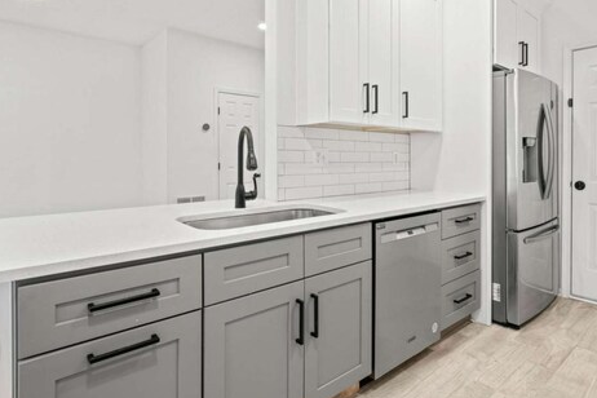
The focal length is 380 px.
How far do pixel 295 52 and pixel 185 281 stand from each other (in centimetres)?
157

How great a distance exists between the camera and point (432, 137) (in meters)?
2.89

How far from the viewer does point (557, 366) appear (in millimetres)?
2047

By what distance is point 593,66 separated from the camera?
270 centimetres

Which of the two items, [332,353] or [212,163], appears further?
[212,163]

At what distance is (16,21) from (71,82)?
2.69 feet

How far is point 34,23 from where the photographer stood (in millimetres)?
4698

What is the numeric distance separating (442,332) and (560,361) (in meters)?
0.67

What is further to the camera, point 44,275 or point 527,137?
point 527,137

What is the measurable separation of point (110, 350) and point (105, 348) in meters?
0.02

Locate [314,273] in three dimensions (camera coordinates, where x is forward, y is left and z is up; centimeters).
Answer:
(161, -8, -31)

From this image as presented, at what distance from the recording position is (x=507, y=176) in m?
2.42

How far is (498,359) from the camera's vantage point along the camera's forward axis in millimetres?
2144

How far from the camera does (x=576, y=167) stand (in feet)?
9.42

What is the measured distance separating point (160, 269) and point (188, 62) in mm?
4353

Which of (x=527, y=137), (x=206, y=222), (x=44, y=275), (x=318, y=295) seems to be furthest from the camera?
(x=527, y=137)

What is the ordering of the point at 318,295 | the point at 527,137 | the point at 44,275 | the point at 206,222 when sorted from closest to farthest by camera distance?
the point at 44,275
the point at 318,295
the point at 206,222
the point at 527,137

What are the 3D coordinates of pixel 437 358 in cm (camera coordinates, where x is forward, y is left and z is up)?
(219, -82, -93)

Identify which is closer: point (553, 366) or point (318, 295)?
point (318, 295)

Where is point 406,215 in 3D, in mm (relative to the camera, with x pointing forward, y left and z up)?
(2005, -593, -85)

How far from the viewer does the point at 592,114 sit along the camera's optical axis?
274cm

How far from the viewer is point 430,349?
7.55 feet

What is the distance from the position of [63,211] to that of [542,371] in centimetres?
531
